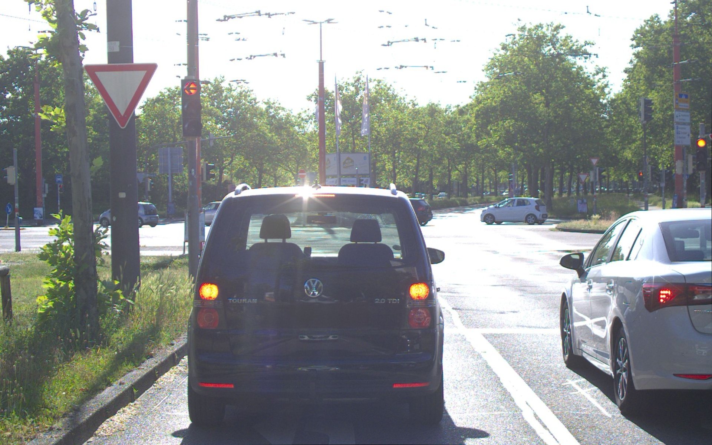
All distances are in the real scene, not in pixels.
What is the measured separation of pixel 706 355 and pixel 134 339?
6109 mm

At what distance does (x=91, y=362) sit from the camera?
34.2 ft

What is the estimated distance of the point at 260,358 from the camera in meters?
8.01

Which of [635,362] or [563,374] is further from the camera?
[563,374]

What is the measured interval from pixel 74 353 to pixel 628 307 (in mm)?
4770

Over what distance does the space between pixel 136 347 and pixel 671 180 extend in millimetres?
70162

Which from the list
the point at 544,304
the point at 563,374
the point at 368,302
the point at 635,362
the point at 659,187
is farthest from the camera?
the point at 659,187

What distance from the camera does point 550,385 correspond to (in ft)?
34.7

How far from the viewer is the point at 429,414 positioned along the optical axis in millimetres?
8403

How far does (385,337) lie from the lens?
314 inches

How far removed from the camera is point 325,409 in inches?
328

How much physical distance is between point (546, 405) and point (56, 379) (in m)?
3.62

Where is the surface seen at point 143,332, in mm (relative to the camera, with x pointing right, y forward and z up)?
(-2120, 12833, -1143)

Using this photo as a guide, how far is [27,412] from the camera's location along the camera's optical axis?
26.2 feet

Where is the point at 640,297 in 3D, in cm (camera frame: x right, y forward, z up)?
(198, 879, -55)

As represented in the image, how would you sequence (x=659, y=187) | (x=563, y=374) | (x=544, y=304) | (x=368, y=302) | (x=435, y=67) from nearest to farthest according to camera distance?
(x=368, y=302)
(x=563, y=374)
(x=544, y=304)
(x=435, y=67)
(x=659, y=187)

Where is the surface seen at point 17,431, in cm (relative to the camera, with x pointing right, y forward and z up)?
(-196, 742, -124)

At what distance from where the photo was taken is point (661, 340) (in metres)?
8.41

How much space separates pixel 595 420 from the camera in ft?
29.1

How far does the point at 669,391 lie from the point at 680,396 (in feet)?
0.35

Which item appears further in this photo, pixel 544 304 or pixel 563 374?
pixel 544 304

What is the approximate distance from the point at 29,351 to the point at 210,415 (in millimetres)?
2749

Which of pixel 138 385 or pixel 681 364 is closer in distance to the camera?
pixel 681 364
